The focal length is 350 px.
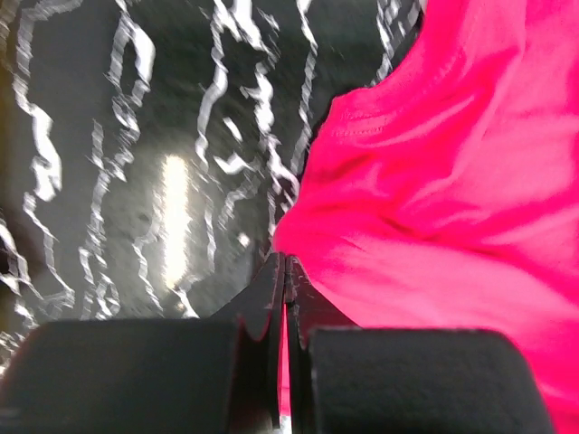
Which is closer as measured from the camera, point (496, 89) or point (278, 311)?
point (278, 311)

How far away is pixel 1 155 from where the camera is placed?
203mm

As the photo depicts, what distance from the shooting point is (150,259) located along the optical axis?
22.4 cm

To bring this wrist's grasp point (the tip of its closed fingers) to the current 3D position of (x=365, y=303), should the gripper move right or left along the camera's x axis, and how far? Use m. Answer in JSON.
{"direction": "right", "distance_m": 0.049}

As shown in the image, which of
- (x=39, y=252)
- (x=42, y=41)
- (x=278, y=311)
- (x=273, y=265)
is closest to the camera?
(x=278, y=311)

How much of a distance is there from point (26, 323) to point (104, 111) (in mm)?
148

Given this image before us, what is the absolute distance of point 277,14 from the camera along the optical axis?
0.641 ft

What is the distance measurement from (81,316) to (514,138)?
0.975ft

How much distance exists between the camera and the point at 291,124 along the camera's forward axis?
0.21 m

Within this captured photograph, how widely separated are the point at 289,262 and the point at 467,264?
13.9 cm

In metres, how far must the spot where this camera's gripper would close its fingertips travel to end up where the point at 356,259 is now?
0.08

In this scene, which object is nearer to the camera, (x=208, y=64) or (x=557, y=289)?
(x=208, y=64)

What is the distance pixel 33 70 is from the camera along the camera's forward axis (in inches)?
7.62

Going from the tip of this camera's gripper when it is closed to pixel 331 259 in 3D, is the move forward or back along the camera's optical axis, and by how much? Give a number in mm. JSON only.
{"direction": "forward", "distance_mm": 63}

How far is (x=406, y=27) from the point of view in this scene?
202 millimetres

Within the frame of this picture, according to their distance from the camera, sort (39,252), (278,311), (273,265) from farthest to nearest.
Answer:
(39,252), (273,265), (278,311)

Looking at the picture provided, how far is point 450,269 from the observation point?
0.22 meters

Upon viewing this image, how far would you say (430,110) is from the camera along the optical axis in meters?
0.20

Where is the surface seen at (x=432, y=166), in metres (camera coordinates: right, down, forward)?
(0.084, -0.032, 0.208)

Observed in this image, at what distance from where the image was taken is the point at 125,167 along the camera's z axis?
0.21 m

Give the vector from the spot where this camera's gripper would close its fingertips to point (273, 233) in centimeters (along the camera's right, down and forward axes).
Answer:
(-0.9, -1.1, 7.6)

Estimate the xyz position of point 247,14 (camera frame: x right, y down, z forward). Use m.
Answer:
(-0.024, -0.115, 0.194)

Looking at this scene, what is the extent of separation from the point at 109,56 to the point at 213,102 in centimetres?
6.2

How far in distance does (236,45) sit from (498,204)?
0.609 ft

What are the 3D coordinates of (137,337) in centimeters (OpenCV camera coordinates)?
(-1.5, 1.1, 3.3)

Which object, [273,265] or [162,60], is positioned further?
[162,60]
